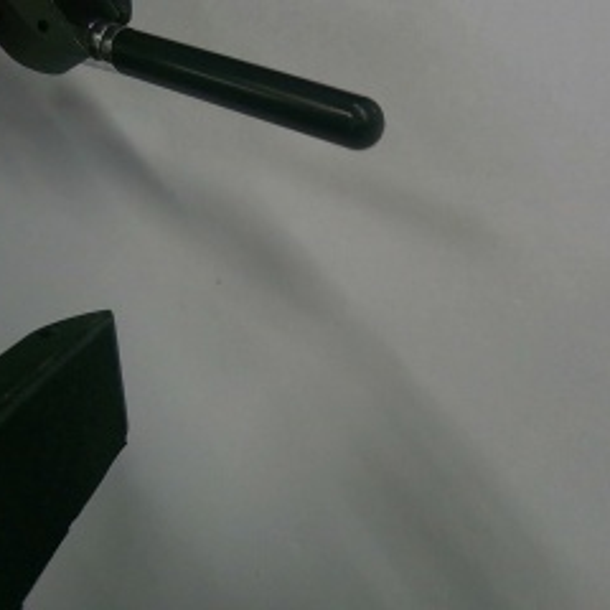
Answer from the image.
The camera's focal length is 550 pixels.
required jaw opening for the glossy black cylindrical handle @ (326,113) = 1.1 centimetres
